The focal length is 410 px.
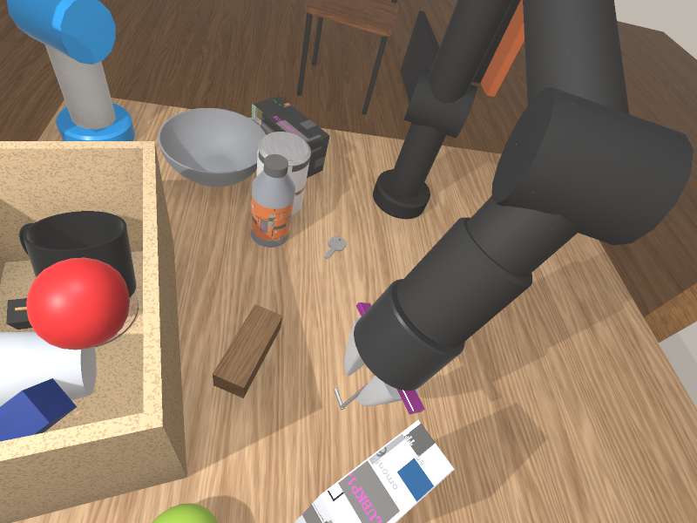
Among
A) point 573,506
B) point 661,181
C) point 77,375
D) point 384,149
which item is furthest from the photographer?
point 384,149

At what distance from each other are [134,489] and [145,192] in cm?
27.8

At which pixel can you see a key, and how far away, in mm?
(335, 245), 620 mm

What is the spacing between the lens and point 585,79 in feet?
0.78

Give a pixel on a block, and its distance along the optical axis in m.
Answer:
(247,351), 0.457 m

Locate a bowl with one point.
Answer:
[211, 146]

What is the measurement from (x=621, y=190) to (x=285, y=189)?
38.5 centimetres

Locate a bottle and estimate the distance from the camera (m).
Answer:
(272, 203), 0.525 m

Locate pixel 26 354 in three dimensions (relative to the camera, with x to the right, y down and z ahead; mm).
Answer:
(-267, 77, 337)

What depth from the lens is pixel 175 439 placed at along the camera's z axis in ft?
1.10

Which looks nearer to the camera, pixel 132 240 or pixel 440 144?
pixel 132 240

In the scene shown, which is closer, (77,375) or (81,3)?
(77,375)

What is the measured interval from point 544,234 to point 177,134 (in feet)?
1.94

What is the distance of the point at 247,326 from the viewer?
1.561 ft

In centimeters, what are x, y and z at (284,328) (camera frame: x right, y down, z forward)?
(-8.2, 8.5, 52.0)

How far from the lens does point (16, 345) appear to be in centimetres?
33.9

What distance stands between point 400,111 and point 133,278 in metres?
2.23

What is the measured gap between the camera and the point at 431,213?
2.349 ft

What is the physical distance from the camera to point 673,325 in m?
1.65

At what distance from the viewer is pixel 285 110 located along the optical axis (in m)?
0.68

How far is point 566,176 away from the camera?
22.0 centimetres
